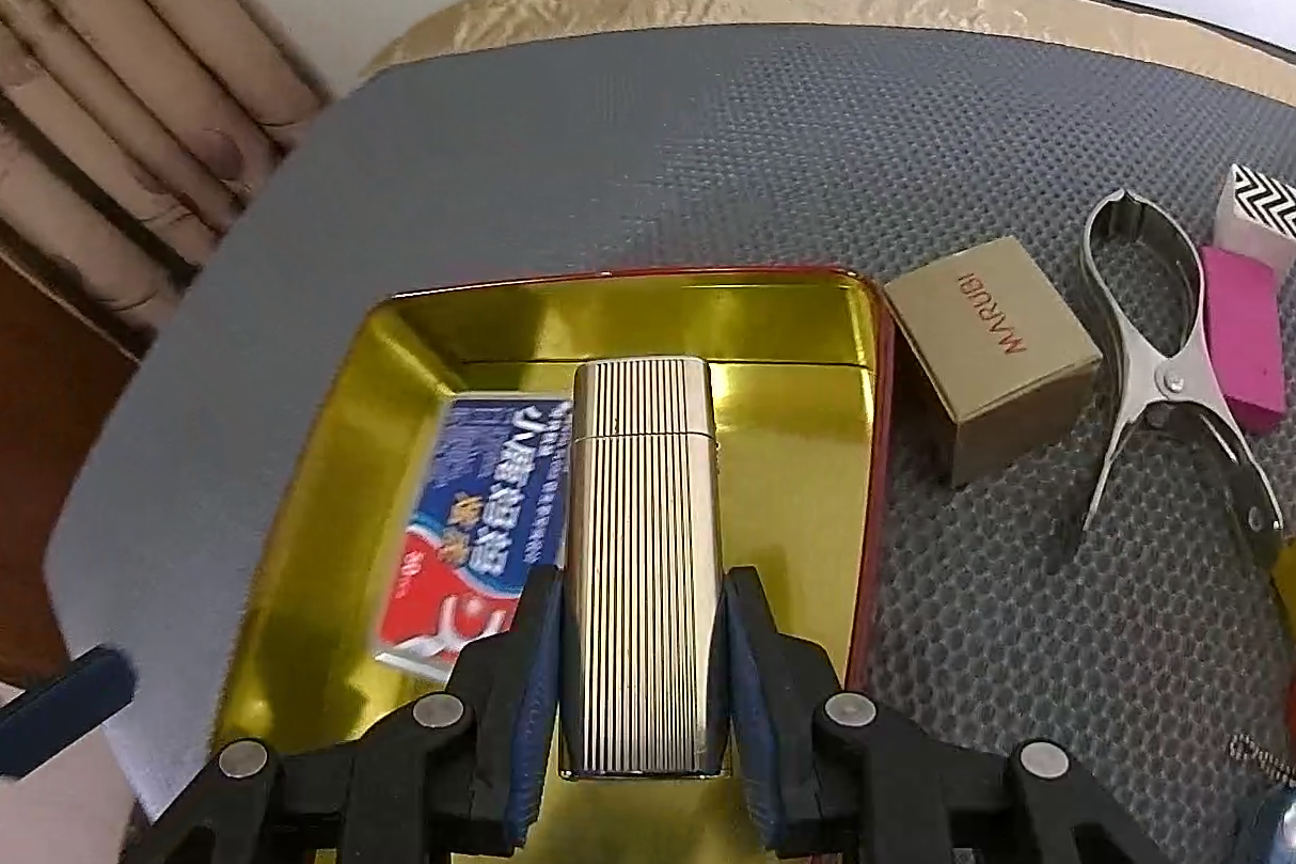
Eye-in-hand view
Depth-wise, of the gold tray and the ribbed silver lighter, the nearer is the ribbed silver lighter.
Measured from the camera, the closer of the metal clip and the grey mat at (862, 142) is the metal clip.
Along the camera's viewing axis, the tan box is fourteen centimetres out.
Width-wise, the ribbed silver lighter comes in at three centimetres.
